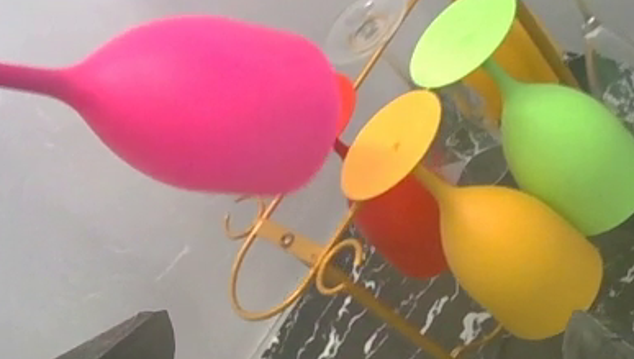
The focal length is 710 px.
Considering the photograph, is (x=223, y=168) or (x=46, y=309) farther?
(x=46, y=309)

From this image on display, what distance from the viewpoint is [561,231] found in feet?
1.405

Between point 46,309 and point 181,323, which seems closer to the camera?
point 46,309

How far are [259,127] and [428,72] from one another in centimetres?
15.0

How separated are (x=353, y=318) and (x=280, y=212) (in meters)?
0.189

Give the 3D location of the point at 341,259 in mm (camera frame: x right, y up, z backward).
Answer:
(33, -103, -903)

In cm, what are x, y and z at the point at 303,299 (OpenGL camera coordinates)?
(-1.5, -15.4, -90.7)

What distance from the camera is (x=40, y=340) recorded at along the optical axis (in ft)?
2.666

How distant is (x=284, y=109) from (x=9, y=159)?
529 mm

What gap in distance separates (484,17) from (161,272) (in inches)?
22.89

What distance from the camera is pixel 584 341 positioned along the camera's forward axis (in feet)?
0.423

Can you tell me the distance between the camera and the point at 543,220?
16.72 inches

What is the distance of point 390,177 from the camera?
0.386 meters

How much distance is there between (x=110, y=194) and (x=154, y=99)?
55.7 cm

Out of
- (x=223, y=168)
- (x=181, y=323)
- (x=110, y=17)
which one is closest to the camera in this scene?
(x=223, y=168)

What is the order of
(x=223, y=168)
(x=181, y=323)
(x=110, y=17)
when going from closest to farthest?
(x=223, y=168)
(x=110, y=17)
(x=181, y=323)

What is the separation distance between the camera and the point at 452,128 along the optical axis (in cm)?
54.4

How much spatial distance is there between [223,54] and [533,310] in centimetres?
25.3

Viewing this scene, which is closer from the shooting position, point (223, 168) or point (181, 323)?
point (223, 168)

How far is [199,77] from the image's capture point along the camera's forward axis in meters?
0.294

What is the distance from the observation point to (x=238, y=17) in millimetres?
850

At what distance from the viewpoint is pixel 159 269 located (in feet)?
2.860

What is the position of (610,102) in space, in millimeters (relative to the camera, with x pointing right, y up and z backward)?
(209, 55, -494)
